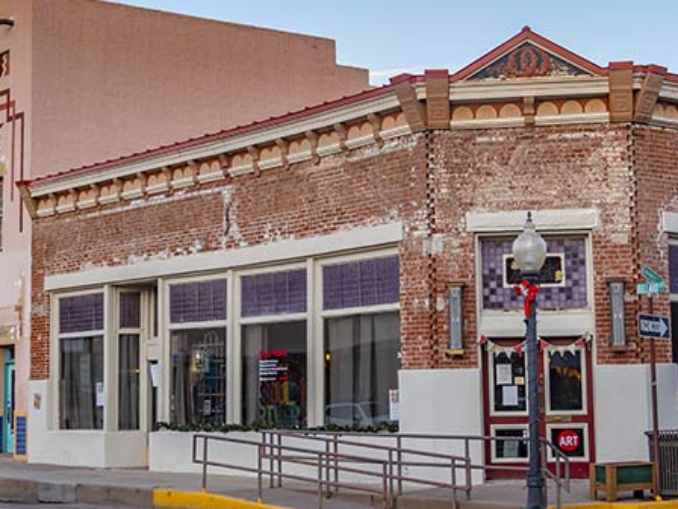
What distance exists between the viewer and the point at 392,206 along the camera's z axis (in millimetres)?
22390

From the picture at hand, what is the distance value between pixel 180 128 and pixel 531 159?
14.9 metres

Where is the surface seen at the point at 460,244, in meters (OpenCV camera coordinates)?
(1.84, -0.15, 21.50)

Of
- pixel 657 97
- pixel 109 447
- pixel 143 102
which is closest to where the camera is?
pixel 657 97

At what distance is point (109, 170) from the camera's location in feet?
94.0

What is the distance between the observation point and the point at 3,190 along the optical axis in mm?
32909

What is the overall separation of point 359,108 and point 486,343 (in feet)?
14.2

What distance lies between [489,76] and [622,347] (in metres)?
4.50

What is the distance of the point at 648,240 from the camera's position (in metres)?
21.3

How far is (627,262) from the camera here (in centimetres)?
2096

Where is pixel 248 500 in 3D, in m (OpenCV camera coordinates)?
(-1.29, 3.52, 20.47)

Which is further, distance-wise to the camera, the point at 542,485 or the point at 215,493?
the point at 215,493

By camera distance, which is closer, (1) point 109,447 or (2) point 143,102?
(1) point 109,447

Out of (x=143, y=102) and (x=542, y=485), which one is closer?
(x=542, y=485)

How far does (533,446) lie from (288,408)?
28.2ft

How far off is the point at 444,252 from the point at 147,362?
9.32m

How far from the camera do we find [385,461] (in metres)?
19.3

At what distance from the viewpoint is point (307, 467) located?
2378cm

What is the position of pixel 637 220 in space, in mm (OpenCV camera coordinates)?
(4440, -508, 21128)

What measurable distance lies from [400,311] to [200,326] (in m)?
6.06

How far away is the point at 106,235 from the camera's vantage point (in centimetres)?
2914

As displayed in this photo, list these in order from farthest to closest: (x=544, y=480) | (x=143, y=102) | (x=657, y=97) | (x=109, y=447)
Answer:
(x=143, y=102) > (x=109, y=447) > (x=657, y=97) > (x=544, y=480)

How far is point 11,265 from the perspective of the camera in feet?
107
